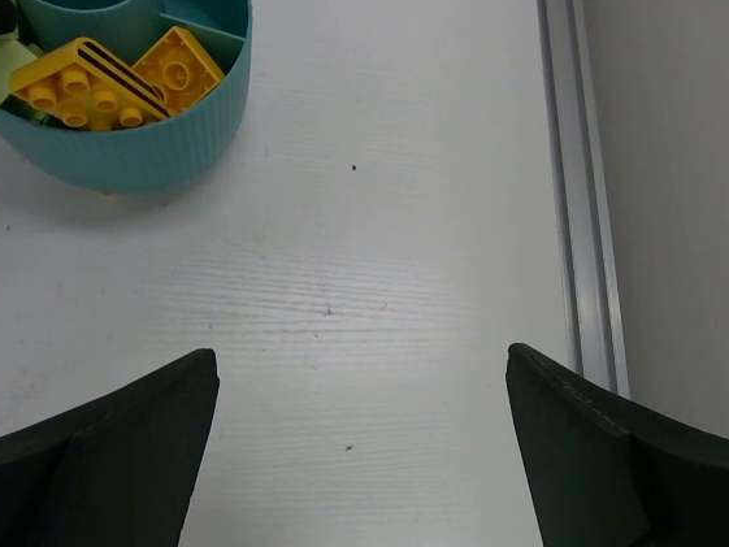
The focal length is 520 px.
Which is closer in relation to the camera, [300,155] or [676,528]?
[676,528]

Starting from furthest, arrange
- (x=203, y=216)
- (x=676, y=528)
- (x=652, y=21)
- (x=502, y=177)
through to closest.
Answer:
(x=652, y=21) > (x=502, y=177) > (x=203, y=216) > (x=676, y=528)

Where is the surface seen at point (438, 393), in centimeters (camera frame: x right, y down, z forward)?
(4.9, 8.0, 33.8)

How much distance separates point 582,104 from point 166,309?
37.7 centimetres

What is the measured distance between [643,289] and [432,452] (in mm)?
226

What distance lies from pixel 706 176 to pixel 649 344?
0.133 m

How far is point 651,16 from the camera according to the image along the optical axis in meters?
0.429

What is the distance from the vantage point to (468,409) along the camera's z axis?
1.116ft

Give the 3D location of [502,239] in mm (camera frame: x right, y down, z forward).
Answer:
(102, -25, 380)

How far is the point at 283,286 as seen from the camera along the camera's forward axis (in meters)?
0.331

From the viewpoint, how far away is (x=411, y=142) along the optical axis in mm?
382

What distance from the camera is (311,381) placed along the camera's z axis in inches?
12.60

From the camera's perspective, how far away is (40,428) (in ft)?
0.297

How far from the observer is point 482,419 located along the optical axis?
0.341 meters

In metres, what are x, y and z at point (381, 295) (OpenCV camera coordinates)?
(0.011, 0.015, 0.346)

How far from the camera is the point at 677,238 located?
38.2 centimetres

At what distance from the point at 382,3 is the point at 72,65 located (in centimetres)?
27.6

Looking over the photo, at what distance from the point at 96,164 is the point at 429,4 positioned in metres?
0.297

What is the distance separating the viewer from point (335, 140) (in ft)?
1.204

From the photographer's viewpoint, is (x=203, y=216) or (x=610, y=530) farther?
(x=203, y=216)

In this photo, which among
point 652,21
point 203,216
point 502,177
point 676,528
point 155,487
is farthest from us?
point 652,21

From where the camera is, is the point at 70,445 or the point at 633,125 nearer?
the point at 70,445

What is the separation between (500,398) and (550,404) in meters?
0.253
